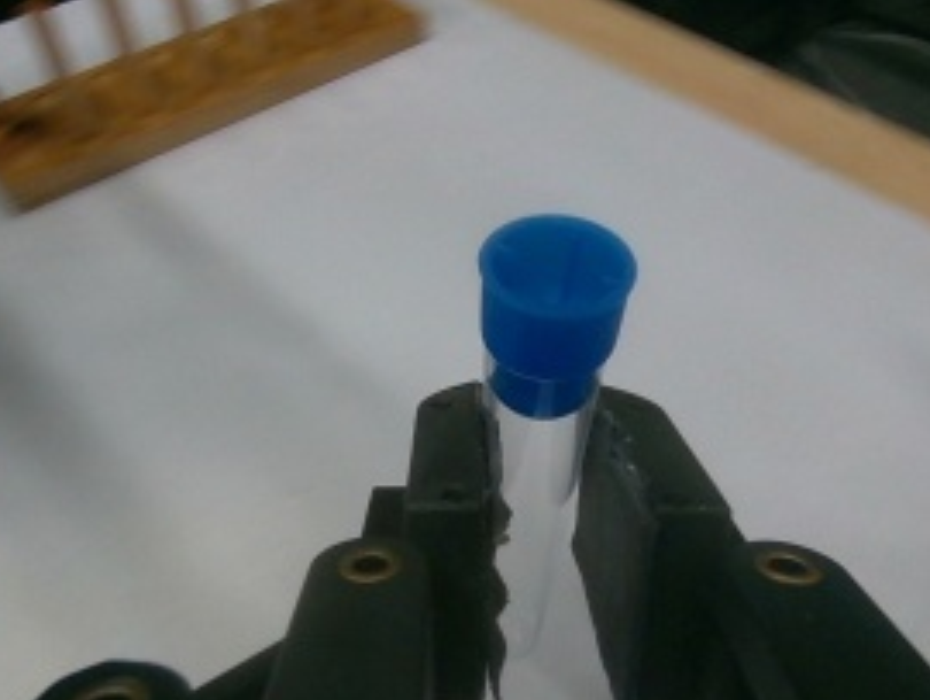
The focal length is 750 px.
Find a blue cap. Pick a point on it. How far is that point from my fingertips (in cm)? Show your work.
Where the fingertips would meet: at (519, 453), depth: about 11.2 cm
Blue cap: at (556, 263), depth: about 6.7 cm
Forward = object depth - fingertip depth = 6.7 - 11.2 = -4.5 cm
Right of the fingertips: about 0.0 cm
Down from the fingertips: about -2.0 cm
Distance = sqrt(forward^2 + right^2 + down^2) = sqrt((-4.5)^2 + 0.0^2 + (-2.0)^2) = 4.9 cm
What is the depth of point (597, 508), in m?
0.091
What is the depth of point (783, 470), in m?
0.254
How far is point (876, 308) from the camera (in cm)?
30.1
